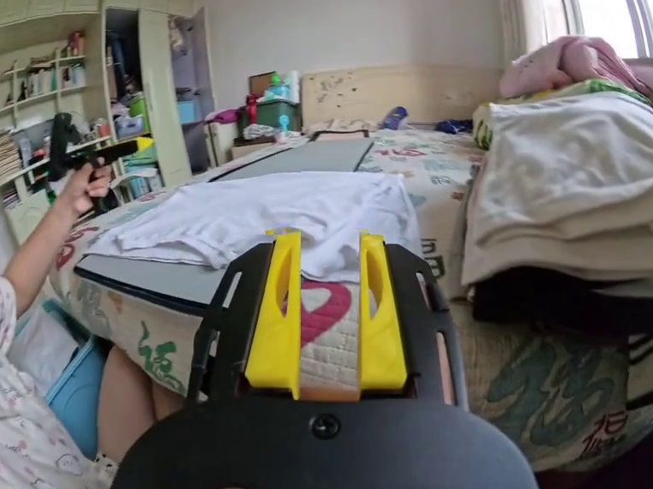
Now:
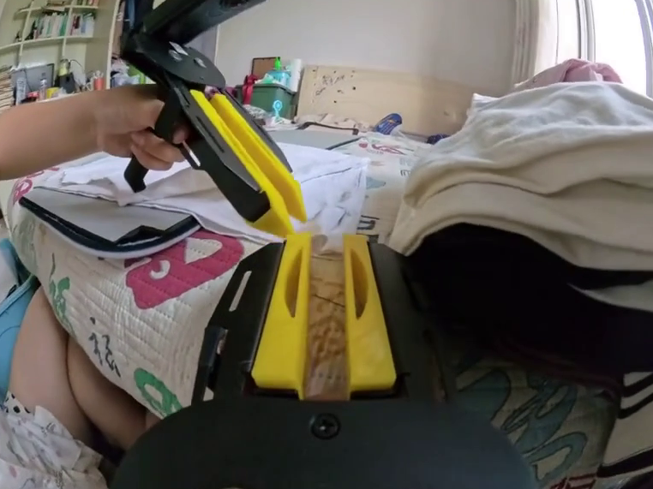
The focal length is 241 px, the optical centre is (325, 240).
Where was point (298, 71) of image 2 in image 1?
[296, 82]
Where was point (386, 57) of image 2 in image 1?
[379, 53]
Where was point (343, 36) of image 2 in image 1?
[332, 40]
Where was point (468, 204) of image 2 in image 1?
[523, 253]
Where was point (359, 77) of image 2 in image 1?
[357, 77]
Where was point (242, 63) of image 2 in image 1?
[240, 84]
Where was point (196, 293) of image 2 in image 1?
[329, 334]
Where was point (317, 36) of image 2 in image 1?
[307, 44]
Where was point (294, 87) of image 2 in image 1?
[295, 99]
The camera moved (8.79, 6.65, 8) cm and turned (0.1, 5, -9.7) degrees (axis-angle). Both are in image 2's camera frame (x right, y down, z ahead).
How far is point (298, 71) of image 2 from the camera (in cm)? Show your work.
Same point in image 1: (296, 82)
Lens distortion: too large to triangulate
Estimated depth ≈ 280.5 cm
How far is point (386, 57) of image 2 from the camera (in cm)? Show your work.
Same point in image 1: (379, 53)
Lens distortion: too large to triangulate
Estimated depth ≈ 251.1 cm
